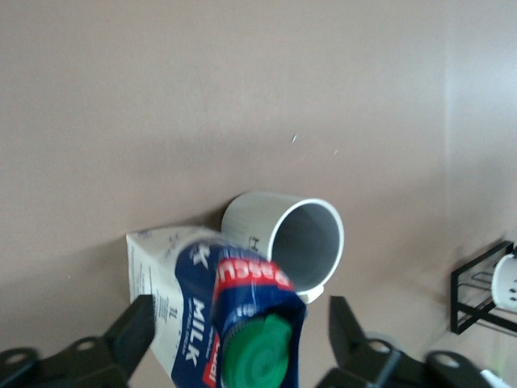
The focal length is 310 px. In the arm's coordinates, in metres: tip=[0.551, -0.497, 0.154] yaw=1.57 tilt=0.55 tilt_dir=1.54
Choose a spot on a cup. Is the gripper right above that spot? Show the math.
Cup: at (296, 232)
Where the gripper would land: (241, 315)
Offset right in the picture ≈ 0.125 m
Offset up in the picture ≈ 0.008 m
Picture right, in the arm's axes = (cos(yaw), sin(yaw)) = (cos(1.57), sin(1.57)) = (0.001, 1.000)
Picture up, in the arm's axes = (-sin(yaw), cos(yaw)) = (-1.000, 0.001)
Move = offset right × picture right + offset up × picture up = 0.125 × (0.001, 1.000) + 0.008 × (-1.000, 0.001) = (-0.008, 0.125) m
Goal = tip + move = (0.551, -0.497) + (-0.008, 0.125) = (0.543, -0.372) m
Distance to move = √((-0.008)² + 0.125²) = 0.125 m
Lined up (within 0.02 m)? 0.125 ≥ 0.02, so no
